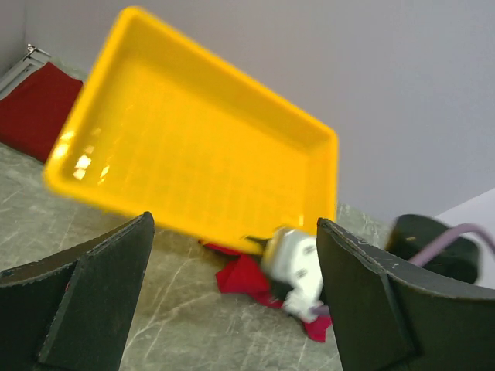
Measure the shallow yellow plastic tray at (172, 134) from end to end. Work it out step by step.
Real size: about 39.2 cm
Edge pixels: (81, 92), (334, 216)
Size in the image = sqrt((334 - 81)^2 + (216 - 92)^2) = 282 px
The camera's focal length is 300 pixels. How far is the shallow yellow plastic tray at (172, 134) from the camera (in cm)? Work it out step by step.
Depth = focal length * real size / size in the image = 300 * 39.2 / 282 = 41.7 cm
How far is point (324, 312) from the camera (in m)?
0.23
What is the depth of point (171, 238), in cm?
56.5
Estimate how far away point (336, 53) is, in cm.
60.6
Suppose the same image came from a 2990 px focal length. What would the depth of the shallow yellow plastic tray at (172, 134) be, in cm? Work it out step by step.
Depth = focal length * real size / size in the image = 2990 * 39.2 / 282 = 415.6 cm
